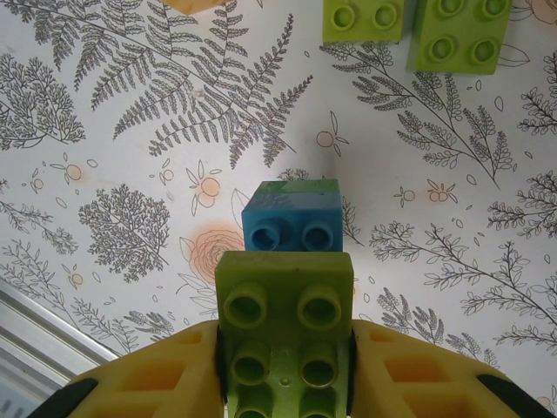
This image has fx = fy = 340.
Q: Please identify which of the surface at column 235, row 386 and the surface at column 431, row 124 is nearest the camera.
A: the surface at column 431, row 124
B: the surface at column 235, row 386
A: B
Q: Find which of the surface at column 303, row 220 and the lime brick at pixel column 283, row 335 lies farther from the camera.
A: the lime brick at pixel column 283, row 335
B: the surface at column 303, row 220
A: B
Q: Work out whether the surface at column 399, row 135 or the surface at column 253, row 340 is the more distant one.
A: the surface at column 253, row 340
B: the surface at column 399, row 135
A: B
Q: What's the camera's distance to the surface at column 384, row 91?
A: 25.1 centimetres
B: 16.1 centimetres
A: B
